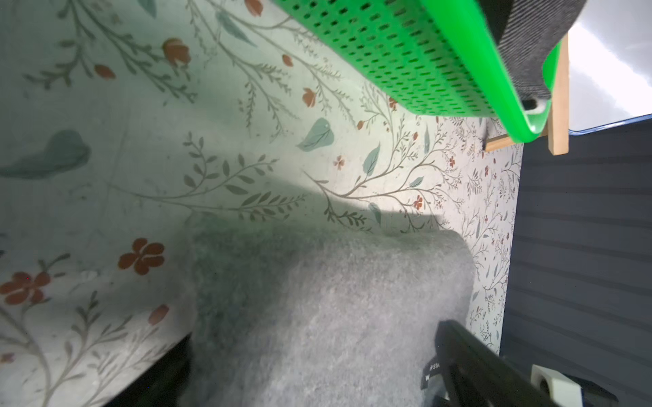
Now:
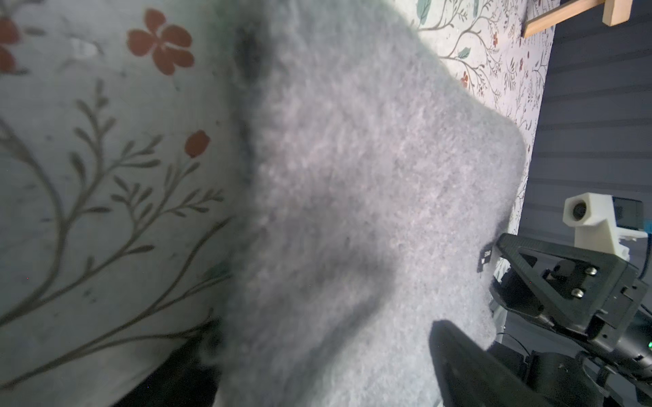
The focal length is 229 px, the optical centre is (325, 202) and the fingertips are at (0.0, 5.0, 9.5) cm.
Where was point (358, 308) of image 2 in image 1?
out of view
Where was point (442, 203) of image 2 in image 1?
[363, 346]
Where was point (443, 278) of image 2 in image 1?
[372, 406]
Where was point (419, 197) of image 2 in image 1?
[335, 347]
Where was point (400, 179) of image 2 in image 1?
[312, 342]
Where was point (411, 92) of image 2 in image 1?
[322, 281]
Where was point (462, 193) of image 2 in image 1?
[385, 334]
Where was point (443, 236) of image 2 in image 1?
[369, 370]
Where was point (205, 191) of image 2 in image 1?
[160, 347]
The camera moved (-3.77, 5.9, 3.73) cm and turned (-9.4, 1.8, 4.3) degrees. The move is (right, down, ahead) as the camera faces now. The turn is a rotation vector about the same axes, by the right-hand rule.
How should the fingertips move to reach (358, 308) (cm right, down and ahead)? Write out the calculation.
Match in image 1: out of view, so can't triangulate
Depth ≈ 11.3 cm
Right of the camera ≈ 1.6 cm
Down from the camera ≈ 4.9 cm
From the fingertips = (right, down, depth) - fingertips = (1.6, 4.9, 11.3) - (0.0, 5.0, 9.5) = (1.6, -0.1, 1.8) cm
Is that point where the fingertips would close? no
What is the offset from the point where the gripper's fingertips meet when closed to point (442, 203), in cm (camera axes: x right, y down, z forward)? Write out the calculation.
Match in image 1: (363, 346)
Lens distortion: small, but non-square pixels can throw off triangulation
Depth ≈ 12.6 cm
Right of the camera = (x - centre x) · depth / focal length = (442 - 325) · 12.6 / 229 = 6.4 cm
Down from the camera = (y - centre y) · depth / focal length = (203 - 202) · 12.6 / 229 = 0.1 cm
From the fingertips = (right, down, depth) - fingertips = (6.4, 0.1, 12.6) - (0.0, 5.0, 9.5) = (6.4, -4.9, 3.1) cm
Is that point where the fingertips would close? no
